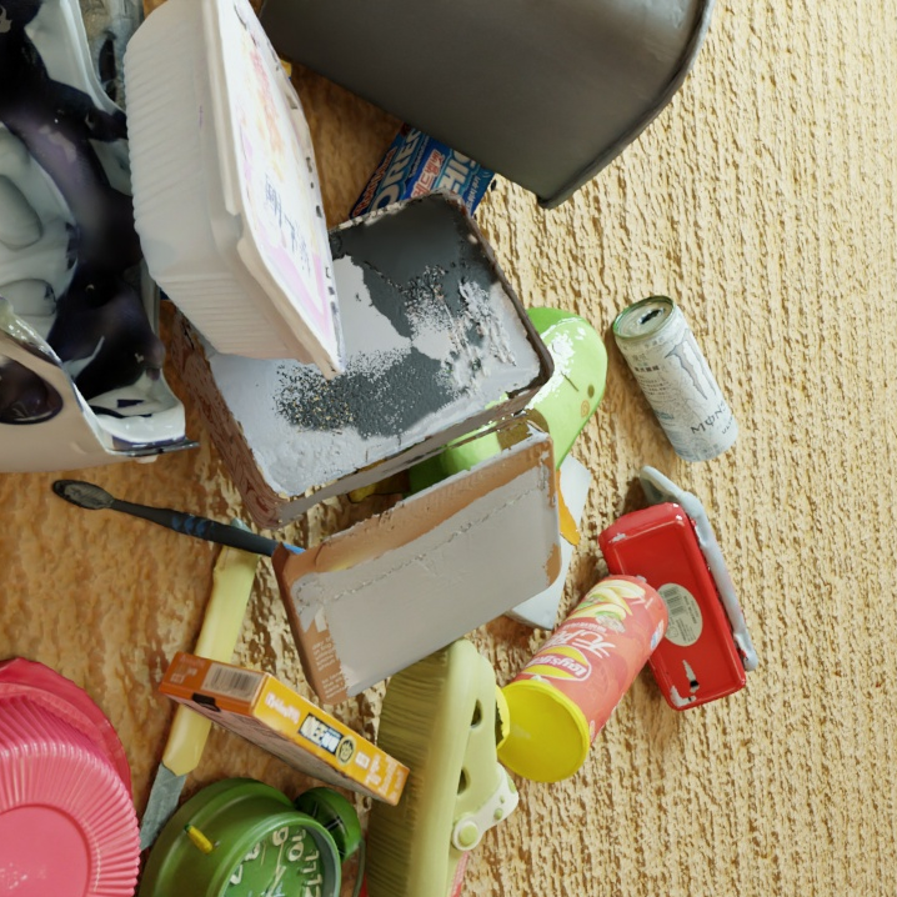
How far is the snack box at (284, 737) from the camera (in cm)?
66.3
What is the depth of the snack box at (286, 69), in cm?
66.2
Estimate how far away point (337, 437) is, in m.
0.581
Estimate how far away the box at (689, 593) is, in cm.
98.7
